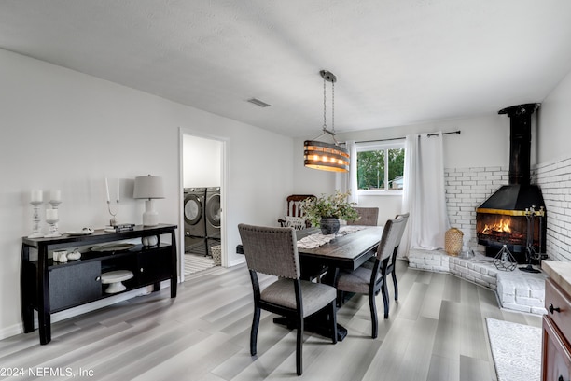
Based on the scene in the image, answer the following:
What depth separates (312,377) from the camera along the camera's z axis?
1.79 m

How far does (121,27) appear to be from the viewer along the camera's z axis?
1.99 meters

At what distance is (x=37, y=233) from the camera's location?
2.39 metres

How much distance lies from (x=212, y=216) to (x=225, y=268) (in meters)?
1.06

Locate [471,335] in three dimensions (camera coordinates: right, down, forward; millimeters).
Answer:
(1546, 1205, 2278)

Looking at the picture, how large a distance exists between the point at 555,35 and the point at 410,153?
268 centimetres

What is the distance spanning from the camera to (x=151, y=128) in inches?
134

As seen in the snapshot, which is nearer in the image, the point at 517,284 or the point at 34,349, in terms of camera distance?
the point at 34,349

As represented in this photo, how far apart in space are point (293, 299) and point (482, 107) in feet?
12.6

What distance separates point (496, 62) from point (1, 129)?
431 centimetres

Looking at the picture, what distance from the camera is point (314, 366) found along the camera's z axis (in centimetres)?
191

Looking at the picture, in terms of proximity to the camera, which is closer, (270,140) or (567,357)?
(567,357)

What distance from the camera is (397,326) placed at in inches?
96.8

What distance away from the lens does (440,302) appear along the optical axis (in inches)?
117

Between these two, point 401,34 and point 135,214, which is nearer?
point 401,34

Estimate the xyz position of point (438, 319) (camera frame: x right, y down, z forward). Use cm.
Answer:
(144, 121, 257)

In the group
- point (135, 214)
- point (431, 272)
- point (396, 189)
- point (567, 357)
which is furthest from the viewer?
point (396, 189)

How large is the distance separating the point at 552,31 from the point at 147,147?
12.8 feet

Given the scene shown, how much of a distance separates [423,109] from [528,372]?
3.20 meters

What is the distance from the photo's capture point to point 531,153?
390cm

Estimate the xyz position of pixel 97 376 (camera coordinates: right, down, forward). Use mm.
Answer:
(-1228, 1216, 1824)

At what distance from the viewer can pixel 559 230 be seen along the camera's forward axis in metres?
2.96

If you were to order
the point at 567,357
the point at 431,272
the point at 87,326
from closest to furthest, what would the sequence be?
the point at 567,357 < the point at 87,326 < the point at 431,272
